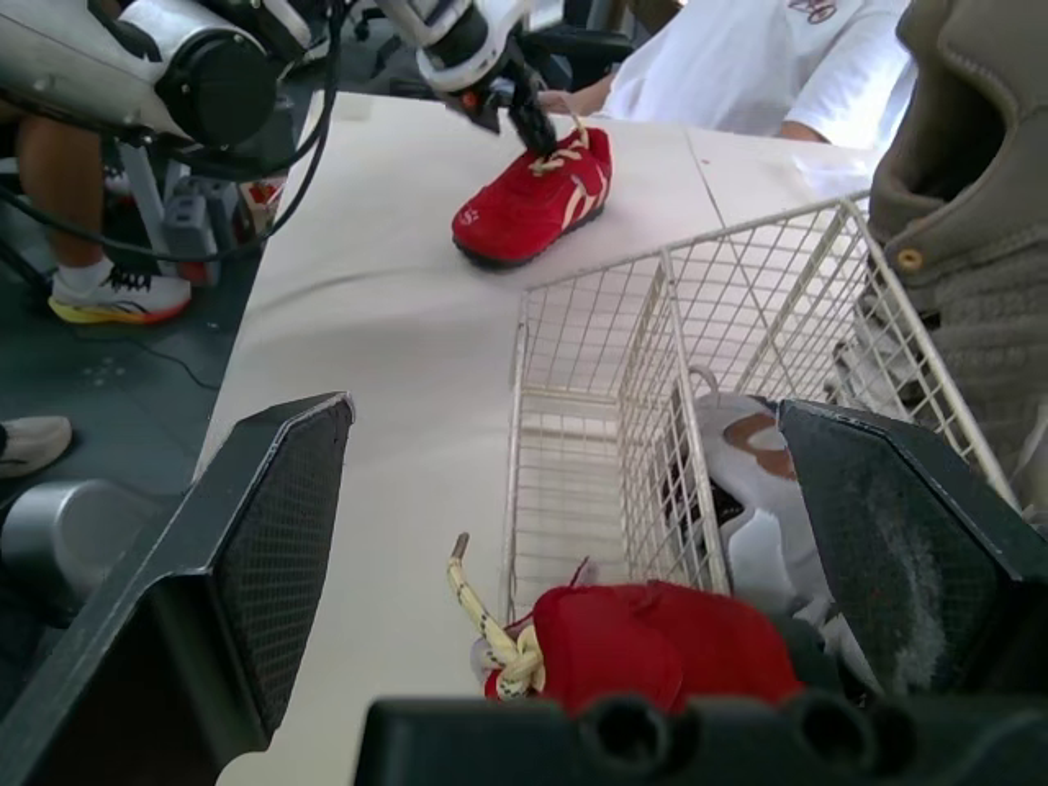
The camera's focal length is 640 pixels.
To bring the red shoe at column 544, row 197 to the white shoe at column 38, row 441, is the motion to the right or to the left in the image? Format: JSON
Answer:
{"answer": "left"}
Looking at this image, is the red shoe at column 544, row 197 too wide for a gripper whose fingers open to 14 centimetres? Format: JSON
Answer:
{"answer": false}
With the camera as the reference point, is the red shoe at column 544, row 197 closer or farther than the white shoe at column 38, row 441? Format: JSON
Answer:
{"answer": "closer"}
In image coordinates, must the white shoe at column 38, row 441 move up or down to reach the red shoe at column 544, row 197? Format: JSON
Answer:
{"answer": "up"}
